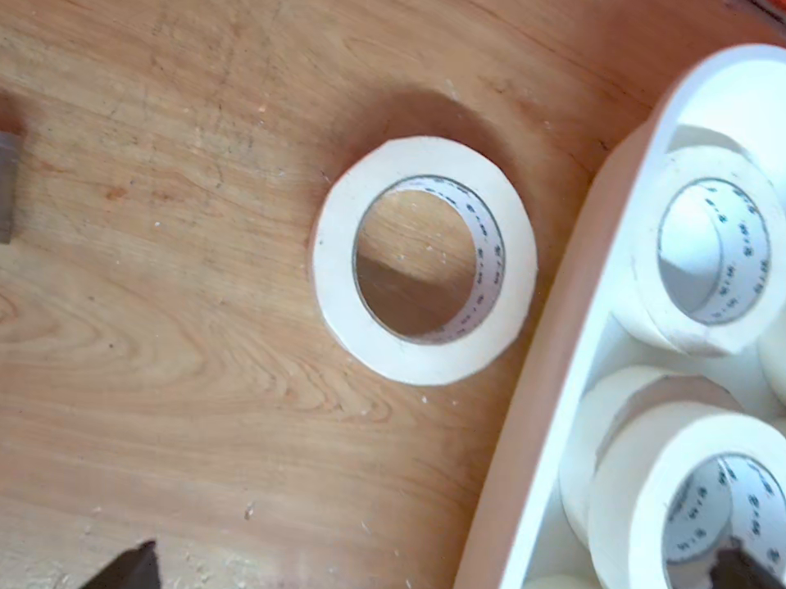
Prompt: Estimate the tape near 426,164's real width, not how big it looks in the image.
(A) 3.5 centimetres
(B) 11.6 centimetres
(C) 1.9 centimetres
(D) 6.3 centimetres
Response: B

